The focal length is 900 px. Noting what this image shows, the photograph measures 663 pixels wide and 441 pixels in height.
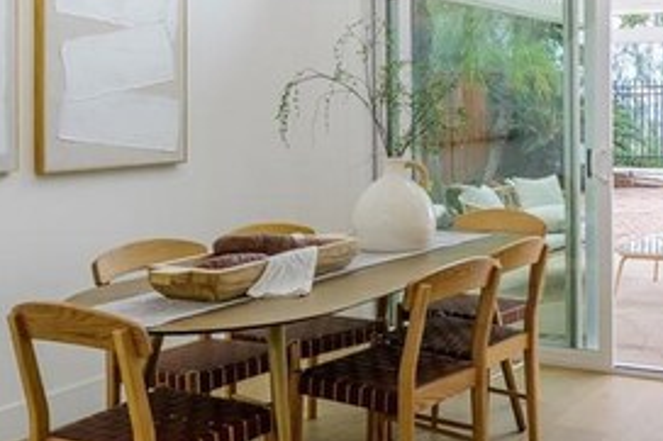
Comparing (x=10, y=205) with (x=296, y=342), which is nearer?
(x=296, y=342)

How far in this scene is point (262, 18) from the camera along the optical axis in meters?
4.85

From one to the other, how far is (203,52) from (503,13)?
4.94ft

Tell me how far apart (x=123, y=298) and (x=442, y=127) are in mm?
2409

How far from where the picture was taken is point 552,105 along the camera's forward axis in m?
4.38

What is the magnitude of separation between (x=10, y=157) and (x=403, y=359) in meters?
1.88

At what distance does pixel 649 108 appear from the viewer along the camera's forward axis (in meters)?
10.2

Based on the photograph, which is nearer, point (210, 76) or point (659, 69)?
point (210, 76)

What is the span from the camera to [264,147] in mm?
4960

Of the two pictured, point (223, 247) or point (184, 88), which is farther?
point (184, 88)

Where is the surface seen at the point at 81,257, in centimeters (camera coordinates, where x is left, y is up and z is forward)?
(101, -14, 406)

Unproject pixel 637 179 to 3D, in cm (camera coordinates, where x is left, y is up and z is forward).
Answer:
(-375, 49, 1060)

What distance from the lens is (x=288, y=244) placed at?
122 inches

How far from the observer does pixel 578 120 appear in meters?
4.31

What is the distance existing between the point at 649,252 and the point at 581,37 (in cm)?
225

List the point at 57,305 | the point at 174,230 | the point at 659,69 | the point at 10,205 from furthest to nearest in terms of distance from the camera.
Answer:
1. the point at 659,69
2. the point at 174,230
3. the point at 10,205
4. the point at 57,305

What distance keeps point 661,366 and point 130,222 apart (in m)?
2.64

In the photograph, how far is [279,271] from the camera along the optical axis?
273 cm

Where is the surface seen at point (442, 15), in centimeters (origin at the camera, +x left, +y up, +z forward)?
(-59, 109, 470)

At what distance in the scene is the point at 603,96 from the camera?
13.9 ft

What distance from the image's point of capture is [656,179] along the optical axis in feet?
34.4

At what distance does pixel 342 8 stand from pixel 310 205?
3.67 ft

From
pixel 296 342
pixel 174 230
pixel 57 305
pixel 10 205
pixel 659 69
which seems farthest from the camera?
pixel 659 69
